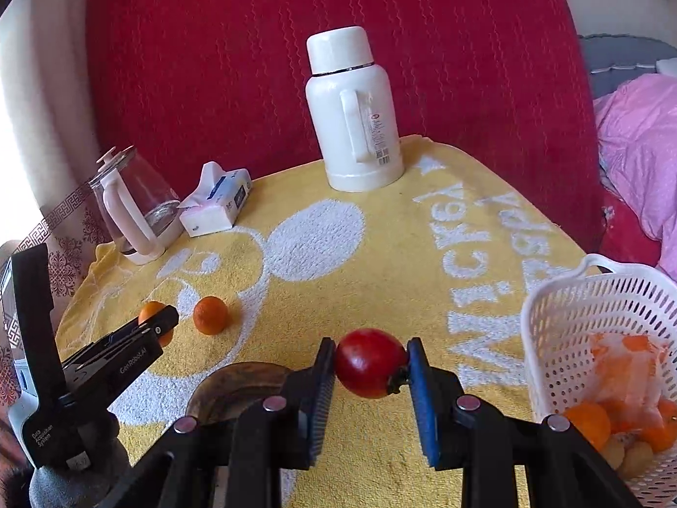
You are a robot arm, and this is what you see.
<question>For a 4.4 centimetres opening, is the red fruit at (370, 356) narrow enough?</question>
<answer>yep</answer>
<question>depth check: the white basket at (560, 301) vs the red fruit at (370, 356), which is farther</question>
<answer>the white basket</answer>
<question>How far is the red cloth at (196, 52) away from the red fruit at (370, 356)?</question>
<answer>97.0 centimetres</answer>
